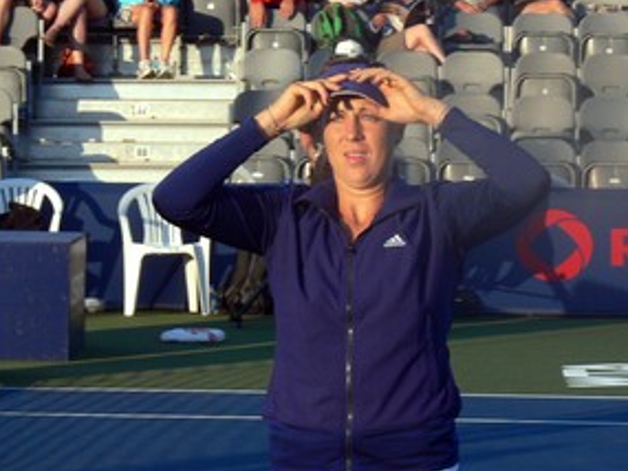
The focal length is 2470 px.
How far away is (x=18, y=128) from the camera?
22.5 meters

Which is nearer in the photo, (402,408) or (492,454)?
(402,408)

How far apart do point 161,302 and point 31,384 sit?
4001mm

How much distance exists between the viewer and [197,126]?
2306 centimetres

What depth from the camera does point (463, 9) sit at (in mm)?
23913

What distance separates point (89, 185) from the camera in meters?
19.5

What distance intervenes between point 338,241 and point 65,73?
1797cm

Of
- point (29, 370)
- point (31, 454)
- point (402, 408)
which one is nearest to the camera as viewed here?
point (402, 408)

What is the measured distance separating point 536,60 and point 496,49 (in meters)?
0.93

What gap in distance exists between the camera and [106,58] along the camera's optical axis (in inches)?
953

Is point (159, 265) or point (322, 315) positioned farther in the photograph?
point (159, 265)

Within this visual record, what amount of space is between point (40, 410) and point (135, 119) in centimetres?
916

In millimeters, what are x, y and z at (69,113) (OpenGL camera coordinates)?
(-2303, 1152, -23247)

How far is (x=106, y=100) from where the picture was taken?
76.7 feet

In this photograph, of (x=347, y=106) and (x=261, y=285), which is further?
(x=261, y=285)

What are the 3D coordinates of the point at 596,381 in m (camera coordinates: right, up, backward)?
(1.79, -0.93, -15.65)

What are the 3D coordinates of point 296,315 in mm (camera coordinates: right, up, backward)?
(-42, -189, -5819)

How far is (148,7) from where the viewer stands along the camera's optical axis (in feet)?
77.2

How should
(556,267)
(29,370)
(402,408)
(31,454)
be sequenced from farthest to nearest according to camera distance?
(556,267) > (29,370) > (31,454) > (402,408)

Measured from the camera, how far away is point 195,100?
2341 cm

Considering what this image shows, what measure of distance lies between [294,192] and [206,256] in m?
13.1

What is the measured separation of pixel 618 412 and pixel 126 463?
10.7ft

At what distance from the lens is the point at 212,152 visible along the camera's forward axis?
5925 millimetres
